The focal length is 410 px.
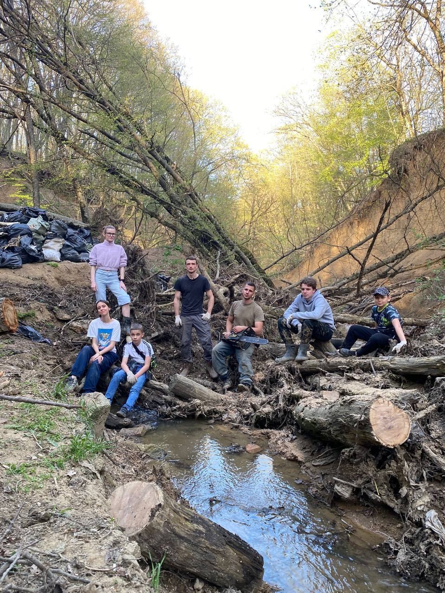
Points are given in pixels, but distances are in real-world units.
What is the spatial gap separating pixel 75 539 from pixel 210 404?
3.82 m

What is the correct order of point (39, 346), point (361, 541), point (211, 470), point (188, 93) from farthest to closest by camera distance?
point (188, 93), point (39, 346), point (211, 470), point (361, 541)

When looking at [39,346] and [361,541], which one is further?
[39,346]

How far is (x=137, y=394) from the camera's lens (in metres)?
5.72

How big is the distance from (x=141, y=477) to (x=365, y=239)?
8.62 m

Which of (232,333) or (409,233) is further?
(409,233)

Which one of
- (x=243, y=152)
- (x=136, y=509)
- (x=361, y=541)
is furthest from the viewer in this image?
(x=243, y=152)

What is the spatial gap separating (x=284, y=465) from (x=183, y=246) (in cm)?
803

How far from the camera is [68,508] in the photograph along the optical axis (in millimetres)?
2404

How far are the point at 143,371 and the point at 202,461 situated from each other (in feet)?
6.27

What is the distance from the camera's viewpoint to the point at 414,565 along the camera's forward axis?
274 cm

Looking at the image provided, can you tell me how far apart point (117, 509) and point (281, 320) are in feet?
14.8

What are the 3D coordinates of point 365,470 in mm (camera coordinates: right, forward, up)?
(1264, 3594, -1543)

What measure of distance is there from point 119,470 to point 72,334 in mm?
4073

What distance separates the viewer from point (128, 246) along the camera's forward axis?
340 inches

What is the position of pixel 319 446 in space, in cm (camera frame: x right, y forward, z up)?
(107, 449, -166)

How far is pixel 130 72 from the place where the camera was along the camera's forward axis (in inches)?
437

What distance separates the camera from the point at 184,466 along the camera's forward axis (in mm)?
4254

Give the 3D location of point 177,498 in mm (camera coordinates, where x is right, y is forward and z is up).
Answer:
(-381, 3459, -1722)

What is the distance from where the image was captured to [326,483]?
152 inches

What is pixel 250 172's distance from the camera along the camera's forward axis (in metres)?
15.3

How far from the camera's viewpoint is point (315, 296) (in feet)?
20.6

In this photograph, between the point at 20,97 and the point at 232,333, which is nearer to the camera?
the point at 232,333
